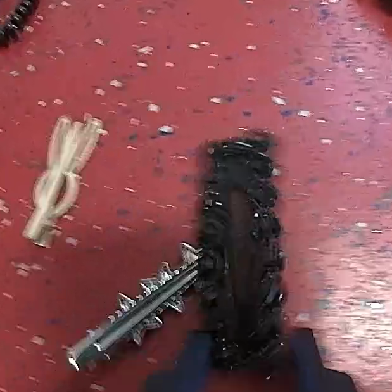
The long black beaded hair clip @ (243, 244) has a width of 2.4 cm.
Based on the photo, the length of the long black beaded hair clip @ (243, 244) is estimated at 7.0 cm.
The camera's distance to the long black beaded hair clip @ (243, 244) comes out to 11.2 cm.
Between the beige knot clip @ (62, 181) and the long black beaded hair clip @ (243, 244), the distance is 6.7 cm.
